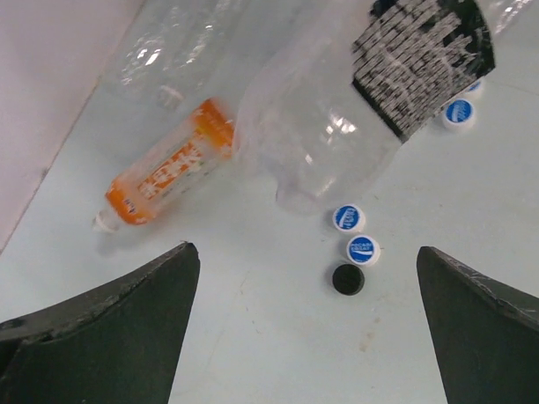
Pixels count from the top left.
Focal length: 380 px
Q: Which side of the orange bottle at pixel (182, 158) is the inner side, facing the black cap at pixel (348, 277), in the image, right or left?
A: Right
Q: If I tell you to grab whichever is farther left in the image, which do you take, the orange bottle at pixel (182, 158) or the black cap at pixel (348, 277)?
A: The orange bottle
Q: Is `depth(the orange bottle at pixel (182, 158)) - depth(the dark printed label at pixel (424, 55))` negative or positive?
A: Positive
